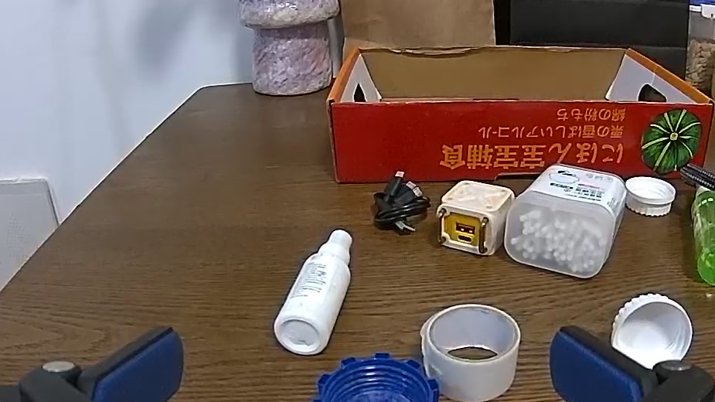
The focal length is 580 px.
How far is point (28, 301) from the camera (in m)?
0.341
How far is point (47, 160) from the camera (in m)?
0.938
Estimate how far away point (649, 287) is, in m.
0.324
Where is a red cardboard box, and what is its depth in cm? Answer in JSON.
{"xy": [519, 145], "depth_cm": 45.8}
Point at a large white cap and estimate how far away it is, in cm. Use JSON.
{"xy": [652, 331], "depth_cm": 25.8}
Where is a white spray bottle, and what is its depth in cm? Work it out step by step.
Location: (314, 296)
Edge pixels: (294, 282), (343, 301)
Size in the image = √((343 - 294)² + (301 - 282)²) = 53 px
Real size ≈ 2.8 cm
Distance from the camera = focal length × real size / size in the image = 580 × 2.8 / 53 = 30.6 cm
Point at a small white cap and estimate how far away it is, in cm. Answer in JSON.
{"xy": [650, 197], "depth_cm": 40.1}
